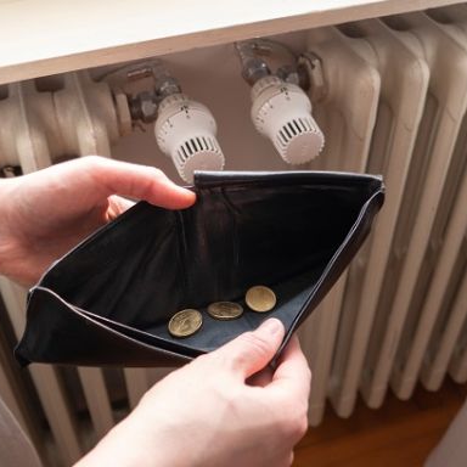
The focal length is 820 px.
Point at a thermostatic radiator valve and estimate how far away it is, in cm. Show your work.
Position in the image: (280, 100)
Edges: (254, 39), (305, 162)
Apparent size = sqrt((305 - 254)^2 + (162 - 39)^2) = 133 px
True size: about 9.9 cm
Distance from the camera = focal length * true size / apparent size = 820 * 9.9 / 133 = 61.0 cm
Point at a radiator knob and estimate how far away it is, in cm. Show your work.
Position in the image: (187, 136)
Edges: (168, 96), (204, 169)
Apparent size = sqrt((204 - 168)^2 + (169 - 96)^2) = 81 px
True size: about 5.9 cm
Distance from the camera = focal length * true size / apparent size = 820 * 5.9 / 81 = 59.7 cm
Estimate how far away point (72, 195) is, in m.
0.534
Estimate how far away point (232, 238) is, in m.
0.543
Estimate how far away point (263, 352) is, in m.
0.474
